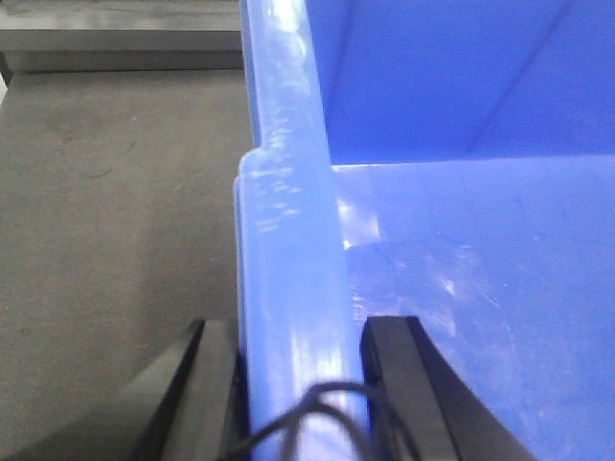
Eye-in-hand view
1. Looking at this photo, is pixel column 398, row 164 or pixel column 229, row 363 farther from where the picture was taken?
Pixel column 398, row 164 is further.
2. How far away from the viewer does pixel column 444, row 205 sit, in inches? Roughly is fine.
It's 13 inches away.
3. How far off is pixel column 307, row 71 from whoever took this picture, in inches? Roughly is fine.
It's roughly 5 inches from the lens.
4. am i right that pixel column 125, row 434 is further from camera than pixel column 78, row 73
no
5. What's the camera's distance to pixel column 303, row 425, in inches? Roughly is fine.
Approximately 3 inches.
